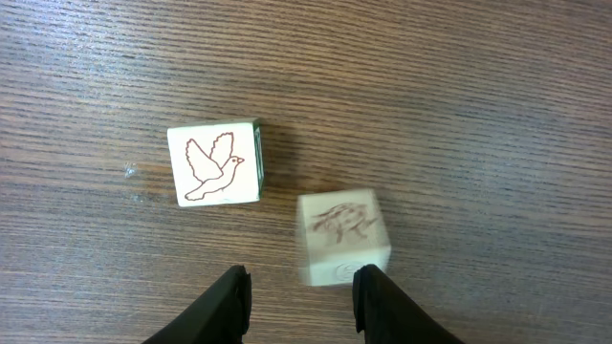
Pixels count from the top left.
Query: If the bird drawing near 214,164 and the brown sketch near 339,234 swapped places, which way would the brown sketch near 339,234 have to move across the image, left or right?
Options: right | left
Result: left
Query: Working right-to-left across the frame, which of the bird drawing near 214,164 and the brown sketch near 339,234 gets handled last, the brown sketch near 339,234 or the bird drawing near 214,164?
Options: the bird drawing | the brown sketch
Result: the bird drawing
